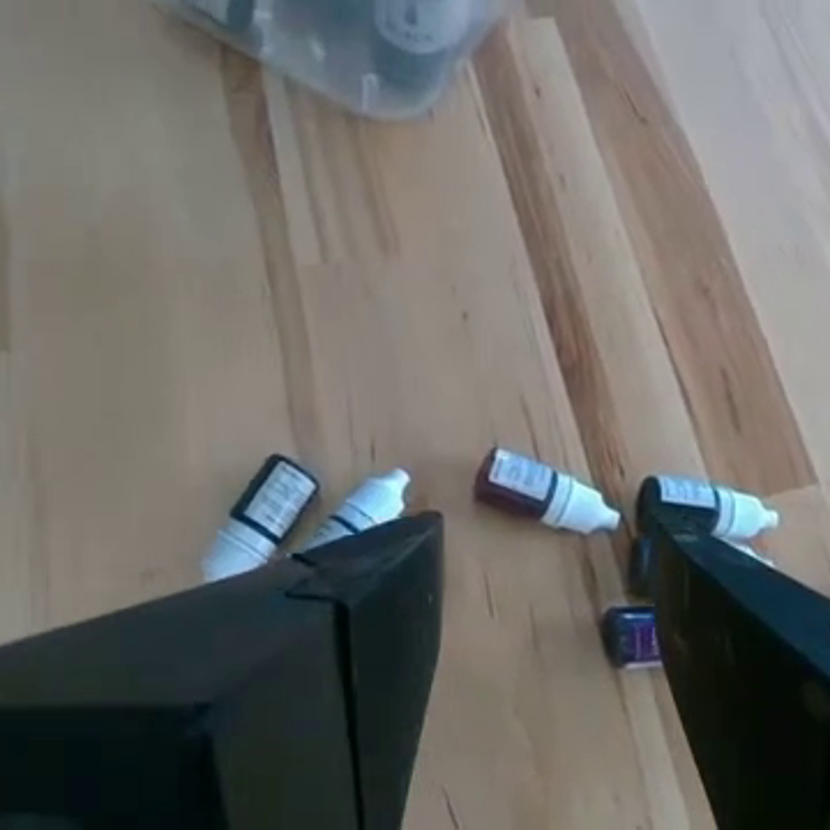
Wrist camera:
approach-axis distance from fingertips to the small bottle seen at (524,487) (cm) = 12.4
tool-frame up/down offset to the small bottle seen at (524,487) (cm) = down by 5.0
